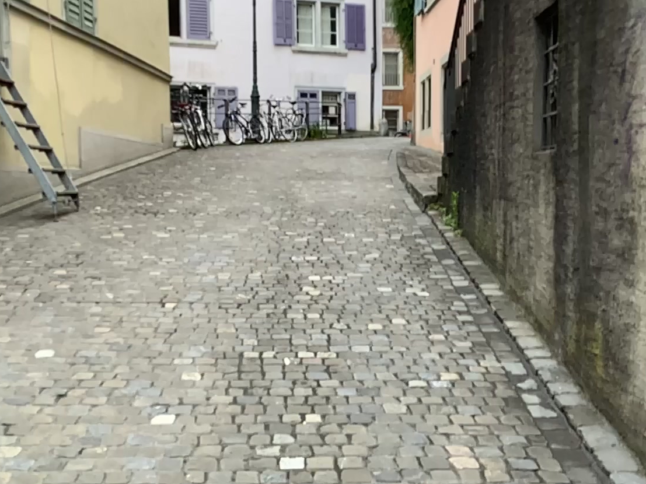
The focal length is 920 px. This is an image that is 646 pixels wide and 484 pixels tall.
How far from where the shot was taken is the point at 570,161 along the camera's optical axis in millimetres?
4252

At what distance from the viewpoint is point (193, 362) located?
15.1 ft

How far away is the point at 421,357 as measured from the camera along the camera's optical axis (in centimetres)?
471

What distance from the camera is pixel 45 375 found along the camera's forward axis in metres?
4.38

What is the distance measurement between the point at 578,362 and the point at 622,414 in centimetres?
60

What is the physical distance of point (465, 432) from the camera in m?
3.79

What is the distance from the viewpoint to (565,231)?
434 cm

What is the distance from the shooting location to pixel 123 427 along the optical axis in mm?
3745

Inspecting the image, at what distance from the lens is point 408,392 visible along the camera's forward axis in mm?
4212

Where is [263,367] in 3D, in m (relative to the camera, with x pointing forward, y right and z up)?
(4.54, -0.29, -0.61)

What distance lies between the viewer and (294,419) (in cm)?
387

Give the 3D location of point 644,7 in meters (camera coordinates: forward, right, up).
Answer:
(3.28, 1.15, 0.84)

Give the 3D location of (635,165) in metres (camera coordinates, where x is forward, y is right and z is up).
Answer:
(3.38, 1.15, 0.28)
